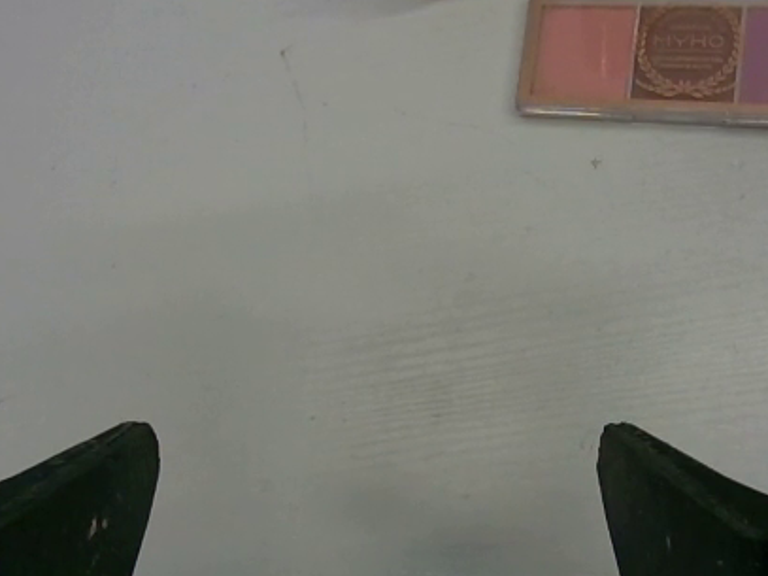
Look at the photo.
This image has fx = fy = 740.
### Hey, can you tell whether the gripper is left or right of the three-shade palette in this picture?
left

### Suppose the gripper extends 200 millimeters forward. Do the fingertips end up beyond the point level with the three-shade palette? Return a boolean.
True

